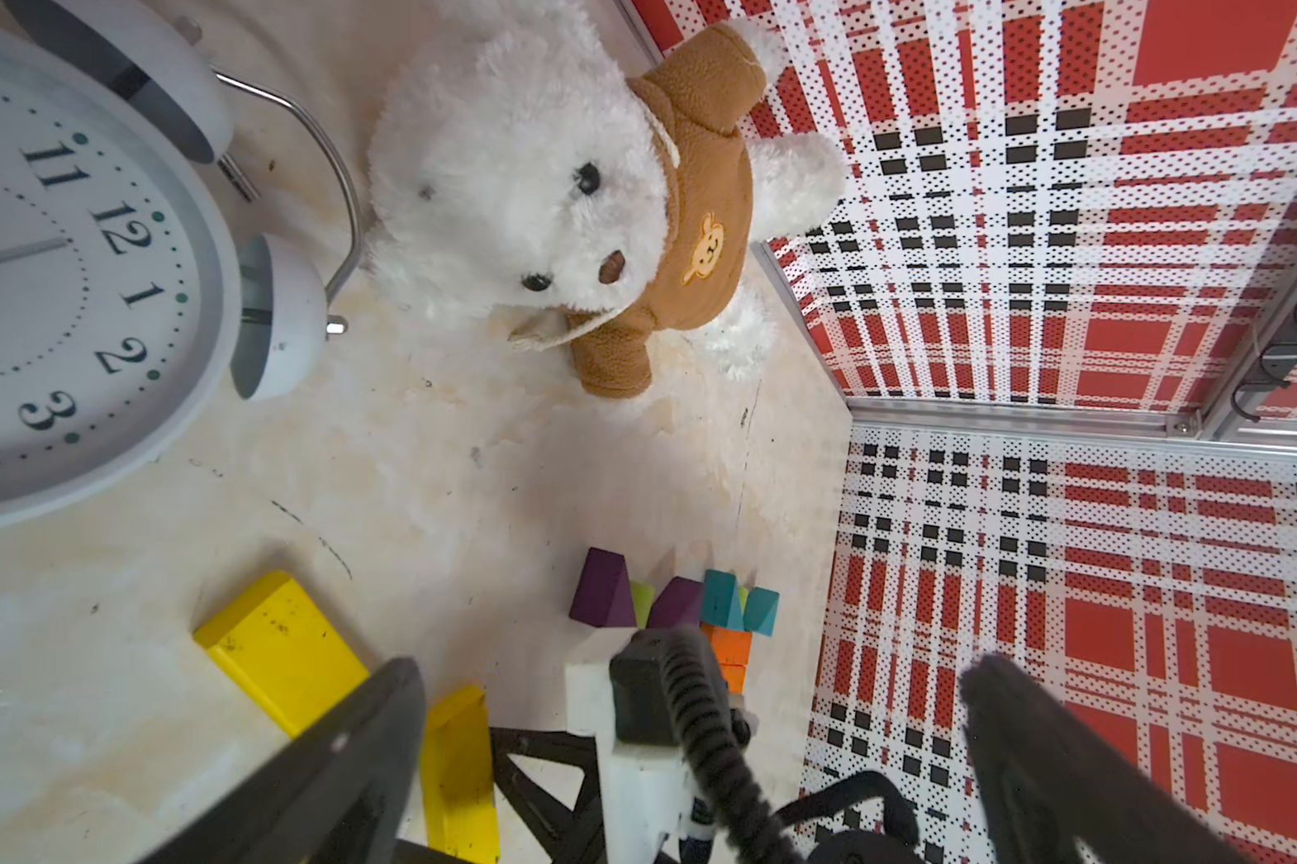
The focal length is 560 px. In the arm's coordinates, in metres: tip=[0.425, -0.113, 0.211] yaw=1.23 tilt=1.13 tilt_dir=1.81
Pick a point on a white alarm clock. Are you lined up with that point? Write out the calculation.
White alarm clock: pixel (69, 290)
Going straight down, the gripper lands at: (204, 549)
Error right in the image: about -0.043 m
Error up in the image: about 0.072 m
Image right, in the arm's axes = (cos(yaw), sin(yaw)) = (cos(1.23), sin(1.23)) = (0.334, 0.942)
Image up, in the arm's axes = (-sin(yaw), cos(yaw)) = (-0.942, 0.334)
Move = error right * image right + error up * image up = -0.043 * (0.334, 0.942) + 0.072 * (-0.942, 0.334) = (-0.082, -0.016) m
Target = tip + move = (0.425, -0.113) + (-0.082, -0.016) = (0.343, -0.129) m
Length of the move = sqrt((-0.082)^2 + (-0.016)^2) = 0.084 m
Lined up (within 0.02 m)? 0.084 >= 0.02, so no
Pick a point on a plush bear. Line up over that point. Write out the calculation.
Plush bear: pixel (577, 190)
Going straight down, the gripper lands at: (204, 549)
Error right in the image: about 0.078 m
Error up in the image: about 0.123 m
Image right, in the arm's axes = (cos(yaw), sin(yaw)) = (cos(1.23), sin(1.23)) = (0.334, 0.942)
Image up, in the arm's axes = (-sin(yaw), cos(yaw)) = (-0.942, 0.334)
Move = error right * image right + error up * image up = 0.078 * (0.334, 0.942) + 0.123 * (-0.942, 0.334) = (-0.090, 0.115) m
Target = tip + move = (0.425, -0.113) + (-0.090, 0.115) = (0.335, 0.002) m
Length of the move = sqrt((-0.090)^2 + 0.115^2) = 0.146 m
Lined up to begin with (within 0.02 m)? 0.146 >= 0.02, so no
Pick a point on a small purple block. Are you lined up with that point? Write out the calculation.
Small purple block: pixel (604, 600)
Going straight down, the gripper lands at: (204, 549)
Error right in the image: about 0.190 m
Error up in the image: about -0.066 m
Image right, in the arm's axes = (cos(yaw), sin(yaw)) = (cos(1.23), sin(1.23)) = (0.334, 0.942)
Image up, in the arm's axes = (-sin(yaw), cos(yaw)) = (-0.942, 0.334)
Move = error right * image right + error up * image up = 0.190 * (0.334, 0.942) + (-0.066) * (-0.942, 0.334) = (0.126, 0.157) m
Target = tip + move = (0.425, -0.113) + (0.126, 0.157) = (0.551, 0.044) m
Length of the move = sqrt(0.126^2 + 0.157^2) = 0.201 m
Lined up (within 0.02 m)? 0.201 >= 0.02, so no
